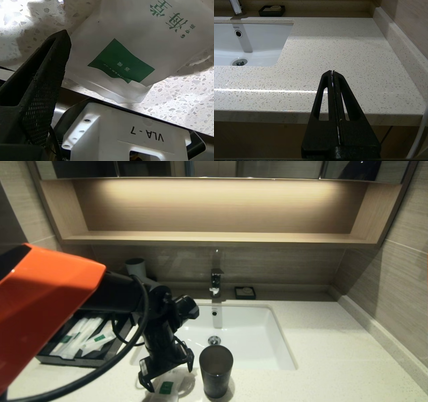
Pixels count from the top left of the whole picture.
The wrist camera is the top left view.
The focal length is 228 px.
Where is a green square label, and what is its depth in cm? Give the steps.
Location: (122, 62)
Opposite edges: (100, 51), (140, 82)
Size in pixels = √((140 − 100)² + (82 − 51)²) = 51 px
True size ≈ 3.1 cm
Depth = focal length × true size / size in pixels = 228 × 3.1 / 51 = 13.9 cm
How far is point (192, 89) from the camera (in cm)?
18.1
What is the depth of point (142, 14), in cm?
11.4
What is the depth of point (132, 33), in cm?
12.0
